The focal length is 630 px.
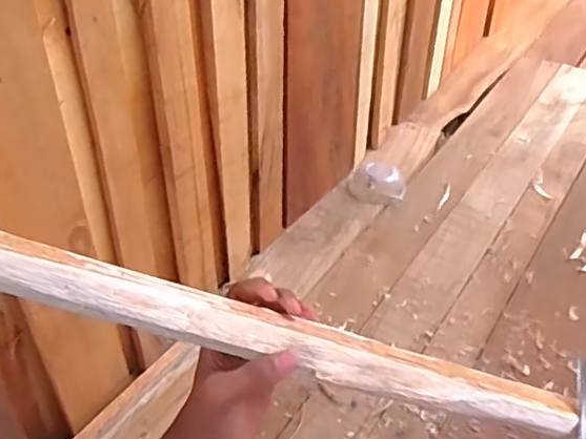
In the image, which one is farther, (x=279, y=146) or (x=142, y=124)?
(x=279, y=146)

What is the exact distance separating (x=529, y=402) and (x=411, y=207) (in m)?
0.539

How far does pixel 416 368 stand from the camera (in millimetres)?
530

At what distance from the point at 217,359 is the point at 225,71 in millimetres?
370

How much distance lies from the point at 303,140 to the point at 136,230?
0.347 meters

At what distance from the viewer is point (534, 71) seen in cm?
145.6

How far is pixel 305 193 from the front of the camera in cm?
104.2

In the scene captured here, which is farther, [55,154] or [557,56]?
[557,56]

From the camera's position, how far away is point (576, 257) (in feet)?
3.253

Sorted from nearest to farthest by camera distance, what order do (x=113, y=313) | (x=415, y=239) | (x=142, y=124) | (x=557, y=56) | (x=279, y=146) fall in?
(x=113, y=313) < (x=142, y=124) < (x=279, y=146) < (x=415, y=239) < (x=557, y=56)

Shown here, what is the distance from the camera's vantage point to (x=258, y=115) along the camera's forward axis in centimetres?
84.0

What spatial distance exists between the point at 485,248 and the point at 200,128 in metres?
0.512

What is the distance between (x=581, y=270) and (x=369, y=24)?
49.2 centimetres

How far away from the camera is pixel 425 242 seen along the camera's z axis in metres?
1.009

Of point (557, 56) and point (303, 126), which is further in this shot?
point (557, 56)

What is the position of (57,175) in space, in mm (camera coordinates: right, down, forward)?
(-221, -41, 572)

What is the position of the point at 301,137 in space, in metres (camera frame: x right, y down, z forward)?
(0.011, -0.126, 0.953)

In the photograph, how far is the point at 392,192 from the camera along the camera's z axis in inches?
42.84

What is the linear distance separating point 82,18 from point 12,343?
33.0 centimetres

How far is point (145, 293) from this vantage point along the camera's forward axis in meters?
0.446

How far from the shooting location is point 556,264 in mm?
981

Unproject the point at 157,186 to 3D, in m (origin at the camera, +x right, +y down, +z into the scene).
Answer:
(-0.156, -0.038, 0.709)

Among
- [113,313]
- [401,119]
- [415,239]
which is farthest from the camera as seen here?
[401,119]
